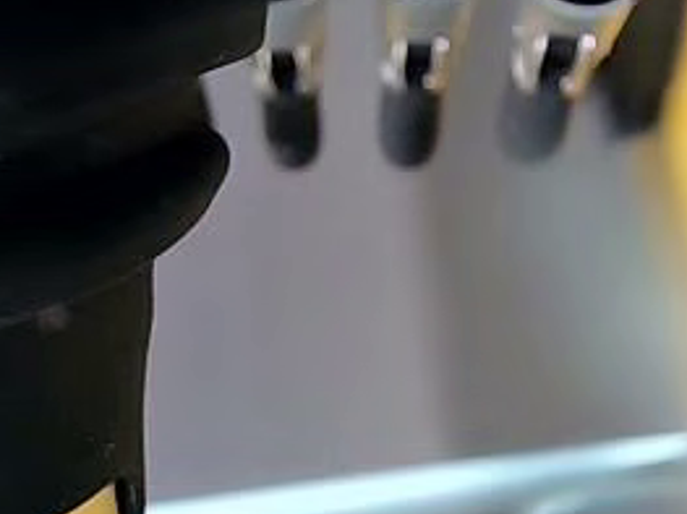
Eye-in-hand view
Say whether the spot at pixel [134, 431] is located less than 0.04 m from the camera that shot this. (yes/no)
No
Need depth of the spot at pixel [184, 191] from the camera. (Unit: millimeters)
Roughly 69 mm.
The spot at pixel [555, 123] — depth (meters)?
That's 0.19 m.
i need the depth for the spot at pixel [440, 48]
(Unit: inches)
I'd say 7 in.
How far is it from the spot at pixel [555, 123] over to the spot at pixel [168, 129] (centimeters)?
About 14 cm apart.
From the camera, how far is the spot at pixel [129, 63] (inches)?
Somewhere near 2 in.
